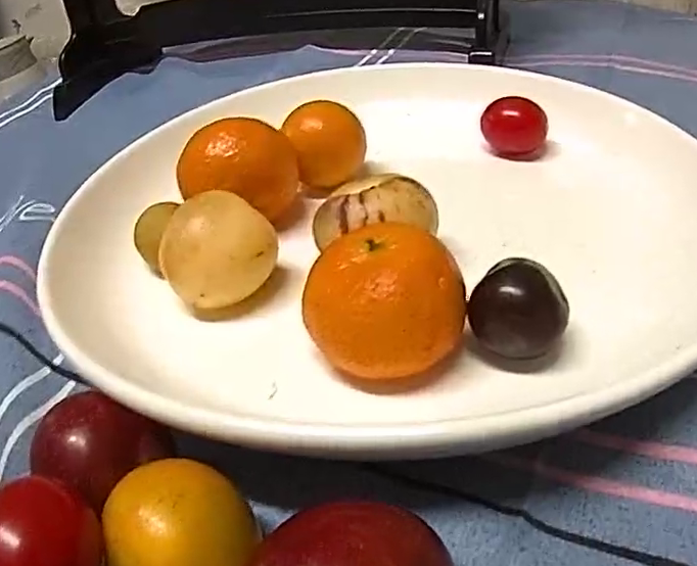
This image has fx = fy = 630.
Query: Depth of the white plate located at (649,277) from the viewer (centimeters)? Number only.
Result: 19.5
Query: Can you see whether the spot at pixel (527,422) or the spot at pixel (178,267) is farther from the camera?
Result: spot at pixel (178,267)
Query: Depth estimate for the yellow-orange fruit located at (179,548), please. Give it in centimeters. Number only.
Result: 11.3
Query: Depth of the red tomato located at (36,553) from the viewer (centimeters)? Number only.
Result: 10.2
